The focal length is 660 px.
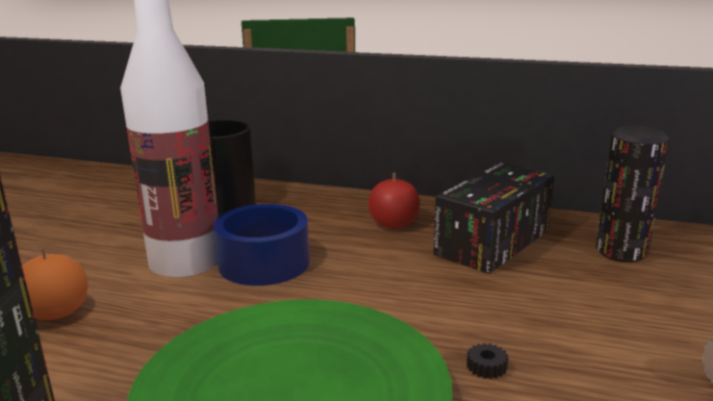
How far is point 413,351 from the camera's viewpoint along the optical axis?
1.704 feet

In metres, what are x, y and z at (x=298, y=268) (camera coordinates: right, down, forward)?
(-0.058, 0.069, 0.662)

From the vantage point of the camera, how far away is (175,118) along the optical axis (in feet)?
1.999

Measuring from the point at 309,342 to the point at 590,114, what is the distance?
438 mm

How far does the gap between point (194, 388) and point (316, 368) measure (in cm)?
9.3

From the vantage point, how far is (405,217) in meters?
0.742

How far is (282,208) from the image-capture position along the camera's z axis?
2.311 feet

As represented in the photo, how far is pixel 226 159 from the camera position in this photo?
2.414 ft

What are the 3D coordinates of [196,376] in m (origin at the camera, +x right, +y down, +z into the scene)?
(-0.122, 0.135, 0.504)

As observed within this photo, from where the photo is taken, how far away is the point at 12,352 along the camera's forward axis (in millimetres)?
410

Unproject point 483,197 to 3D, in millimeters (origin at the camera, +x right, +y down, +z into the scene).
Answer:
(129, -3, 669)

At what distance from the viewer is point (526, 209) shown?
69.2 centimetres

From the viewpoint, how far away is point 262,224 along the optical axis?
2.345 feet

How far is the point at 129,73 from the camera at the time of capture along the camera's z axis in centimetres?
60.6
